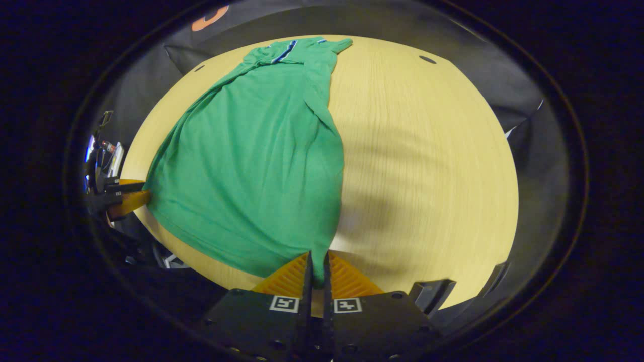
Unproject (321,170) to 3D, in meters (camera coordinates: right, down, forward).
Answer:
(-0.001, -0.015, 0.150)

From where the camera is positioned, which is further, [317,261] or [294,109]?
[294,109]

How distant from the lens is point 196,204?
5.76 inches

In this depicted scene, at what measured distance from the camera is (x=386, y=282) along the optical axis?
120mm

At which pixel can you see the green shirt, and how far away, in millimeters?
(257, 151), 160 millimeters

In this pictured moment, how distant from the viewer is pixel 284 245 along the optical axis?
0.447ft

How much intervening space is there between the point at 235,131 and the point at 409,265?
257 millimetres

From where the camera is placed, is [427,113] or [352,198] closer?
[352,198]

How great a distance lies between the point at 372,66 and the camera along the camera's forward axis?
0.679ft

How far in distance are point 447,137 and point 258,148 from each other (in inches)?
9.19

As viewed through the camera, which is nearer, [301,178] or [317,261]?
[317,261]

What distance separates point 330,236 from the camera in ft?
0.446

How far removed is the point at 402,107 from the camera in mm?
171

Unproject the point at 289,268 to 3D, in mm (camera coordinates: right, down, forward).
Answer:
(-26, 74, 108)

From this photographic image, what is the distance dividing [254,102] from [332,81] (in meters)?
0.120

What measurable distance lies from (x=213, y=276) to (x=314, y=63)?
390mm

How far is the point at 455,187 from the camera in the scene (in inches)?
5.39

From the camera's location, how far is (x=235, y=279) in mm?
129
